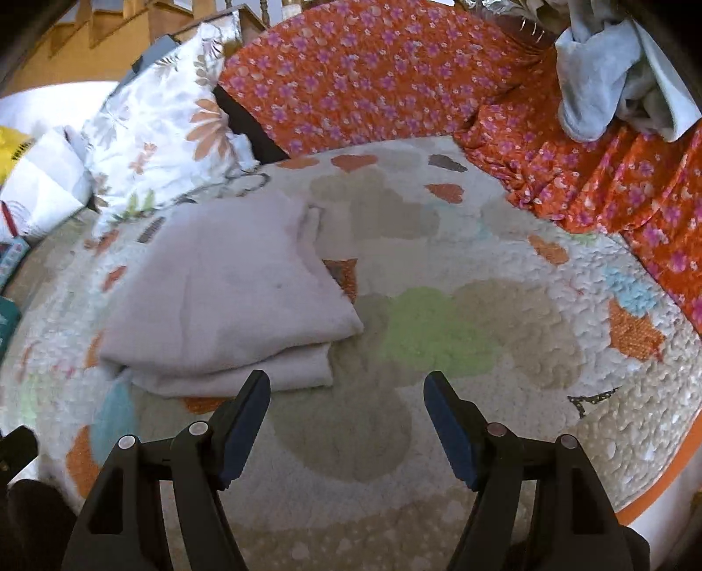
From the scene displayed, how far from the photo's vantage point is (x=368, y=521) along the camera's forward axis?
0.11 metres

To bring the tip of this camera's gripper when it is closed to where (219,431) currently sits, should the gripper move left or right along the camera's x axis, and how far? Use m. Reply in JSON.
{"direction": "left", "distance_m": 0.040}

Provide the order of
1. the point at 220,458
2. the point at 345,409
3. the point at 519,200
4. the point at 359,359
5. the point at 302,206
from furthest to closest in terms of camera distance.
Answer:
the point at 519,200 > the point at 302,206 > the point at 359,359 > the point at 345,409 > the point at 220,458

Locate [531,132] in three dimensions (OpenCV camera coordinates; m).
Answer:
(0.372, -0.340, 0.365)

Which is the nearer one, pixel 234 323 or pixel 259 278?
pixel 234 323

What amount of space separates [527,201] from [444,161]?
175 mm

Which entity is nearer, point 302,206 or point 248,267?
point 248,267

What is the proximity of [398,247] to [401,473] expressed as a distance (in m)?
0.21

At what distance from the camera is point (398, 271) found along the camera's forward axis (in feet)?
0.83

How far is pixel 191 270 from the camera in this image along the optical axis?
200 mm

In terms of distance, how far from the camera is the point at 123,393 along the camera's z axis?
6.75 inches

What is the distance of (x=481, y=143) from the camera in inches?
16.57

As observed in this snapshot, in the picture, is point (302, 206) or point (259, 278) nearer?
point (259, 278)

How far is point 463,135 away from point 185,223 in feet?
1.84

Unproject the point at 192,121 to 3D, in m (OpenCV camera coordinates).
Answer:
(-0.304, -0.356, 0.380)

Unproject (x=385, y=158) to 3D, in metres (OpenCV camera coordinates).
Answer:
(0.070, -0.261, 0.438)

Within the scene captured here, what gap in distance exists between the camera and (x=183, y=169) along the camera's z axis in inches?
16.55

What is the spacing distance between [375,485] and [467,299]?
0.541ft

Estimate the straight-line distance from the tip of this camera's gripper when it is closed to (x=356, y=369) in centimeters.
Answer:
5.3

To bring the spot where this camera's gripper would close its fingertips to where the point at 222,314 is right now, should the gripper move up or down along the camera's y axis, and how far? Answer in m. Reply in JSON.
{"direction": "up", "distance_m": 0.028}

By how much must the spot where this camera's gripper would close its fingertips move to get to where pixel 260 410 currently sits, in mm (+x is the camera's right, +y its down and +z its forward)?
(-34, 5, -35)

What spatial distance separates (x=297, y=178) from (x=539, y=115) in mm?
506

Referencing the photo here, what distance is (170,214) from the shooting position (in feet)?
1.37

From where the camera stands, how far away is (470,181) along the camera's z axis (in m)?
0.38

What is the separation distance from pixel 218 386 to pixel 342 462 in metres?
0.10

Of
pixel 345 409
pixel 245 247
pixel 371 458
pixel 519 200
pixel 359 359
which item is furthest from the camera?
pixel 519 200

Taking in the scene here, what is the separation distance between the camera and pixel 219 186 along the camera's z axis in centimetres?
44.9
